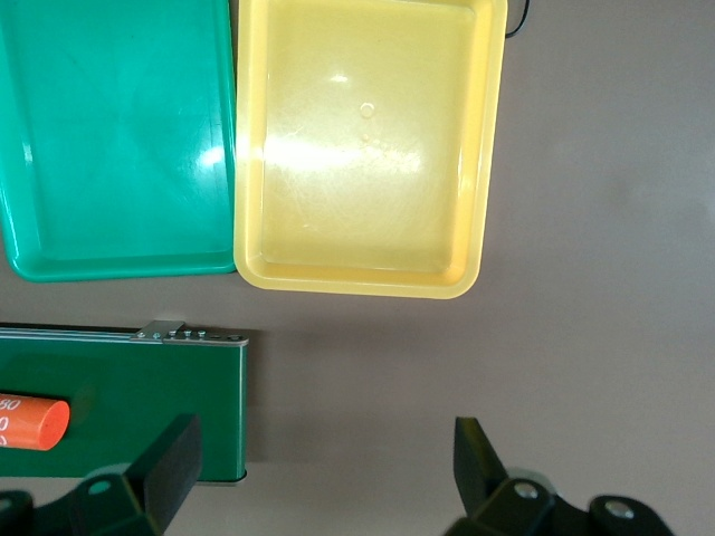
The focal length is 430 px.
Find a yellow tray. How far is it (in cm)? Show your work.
Position in the image: (369, 95)
Opposite edges: (237, 144), (491, 149)
Size in the image = √((491 − 237)² + (149 − 144)²) = 254 px
True size ≈ 26.3 cm
Depth = focal length × true size / size in the image = 430 × 26.3 / 254 = 44.5 cm
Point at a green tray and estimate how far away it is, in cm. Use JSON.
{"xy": [117, 99], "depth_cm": 45.2}
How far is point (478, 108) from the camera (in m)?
0.454
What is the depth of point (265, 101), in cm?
45.6
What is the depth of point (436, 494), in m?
0.547
